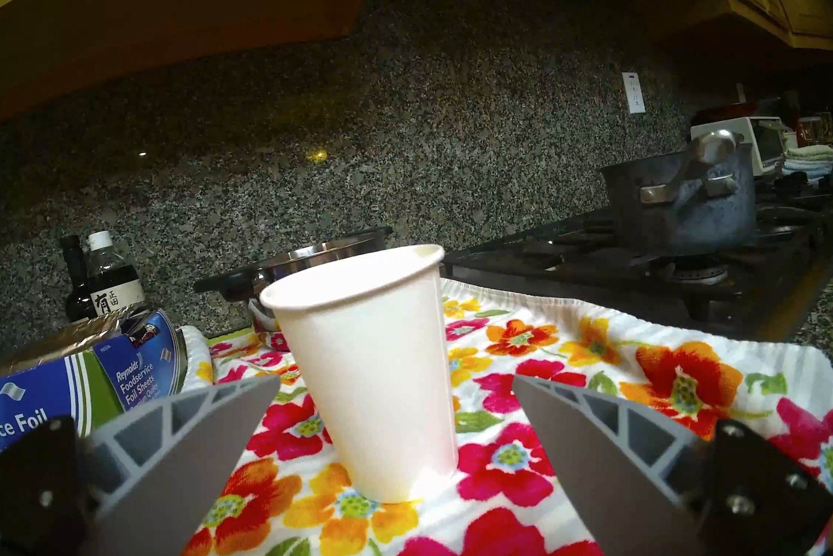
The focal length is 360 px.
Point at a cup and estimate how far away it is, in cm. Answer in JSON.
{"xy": [360, 321], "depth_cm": 12.9}
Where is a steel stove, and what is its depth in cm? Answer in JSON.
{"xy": [726, 291], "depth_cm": 22.6}
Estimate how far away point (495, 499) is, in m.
0.148
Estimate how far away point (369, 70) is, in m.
0.622
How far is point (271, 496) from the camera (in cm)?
18.0
